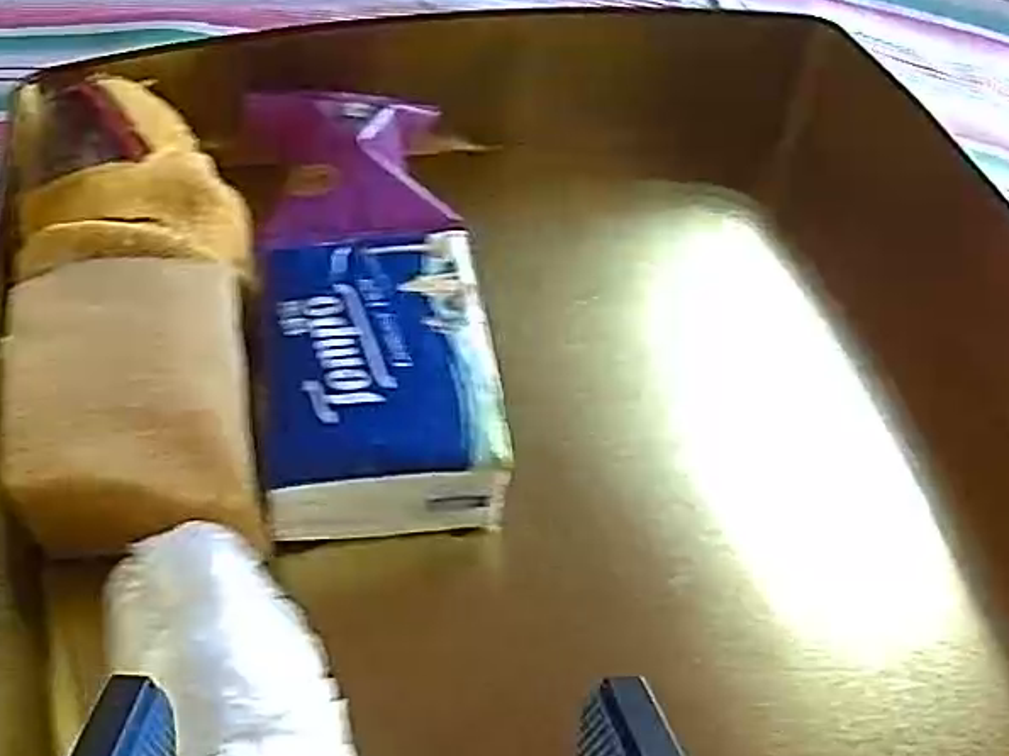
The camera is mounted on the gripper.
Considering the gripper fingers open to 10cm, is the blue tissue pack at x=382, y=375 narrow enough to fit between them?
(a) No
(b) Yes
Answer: b
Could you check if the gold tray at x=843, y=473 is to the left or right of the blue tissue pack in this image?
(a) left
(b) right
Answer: b
